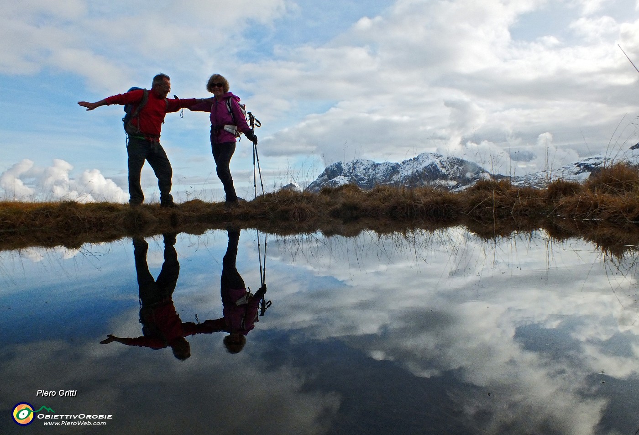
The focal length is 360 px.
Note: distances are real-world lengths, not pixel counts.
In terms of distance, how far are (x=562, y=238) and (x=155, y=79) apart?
256 inches

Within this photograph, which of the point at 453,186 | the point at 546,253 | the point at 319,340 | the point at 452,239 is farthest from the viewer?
the point at 453,186

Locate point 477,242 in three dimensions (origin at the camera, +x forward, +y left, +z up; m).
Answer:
(3.71, -1.64, -0.26)

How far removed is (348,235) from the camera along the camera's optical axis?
457 cm

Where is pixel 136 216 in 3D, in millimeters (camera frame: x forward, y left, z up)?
(6504, 3324, 17)

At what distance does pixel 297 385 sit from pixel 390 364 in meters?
0.33

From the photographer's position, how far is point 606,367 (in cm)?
115

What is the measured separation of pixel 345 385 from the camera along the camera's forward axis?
1106 mm

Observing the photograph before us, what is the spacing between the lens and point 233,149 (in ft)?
22.3

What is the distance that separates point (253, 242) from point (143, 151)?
3447 mm

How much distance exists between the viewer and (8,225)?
6289 millimetres

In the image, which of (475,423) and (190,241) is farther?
(190,241)

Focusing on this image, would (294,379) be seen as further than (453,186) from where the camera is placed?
No

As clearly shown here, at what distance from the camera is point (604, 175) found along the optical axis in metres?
6.16

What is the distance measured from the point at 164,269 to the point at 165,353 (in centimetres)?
168

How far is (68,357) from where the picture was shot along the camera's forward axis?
1390mm

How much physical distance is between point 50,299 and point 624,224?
19.2ft

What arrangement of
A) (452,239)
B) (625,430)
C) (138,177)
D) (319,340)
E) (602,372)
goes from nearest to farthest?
1. (625,430)
2. (602,372)
3. (319,340)
4. (452,239)
5. (138,177)

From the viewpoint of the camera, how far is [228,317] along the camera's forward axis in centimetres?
178

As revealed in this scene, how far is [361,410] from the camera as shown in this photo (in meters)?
0.99

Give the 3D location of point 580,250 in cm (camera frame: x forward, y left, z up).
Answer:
(297, -217, -27)

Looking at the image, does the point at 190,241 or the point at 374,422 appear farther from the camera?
the point at 190,241

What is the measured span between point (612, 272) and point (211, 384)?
2.43 metres
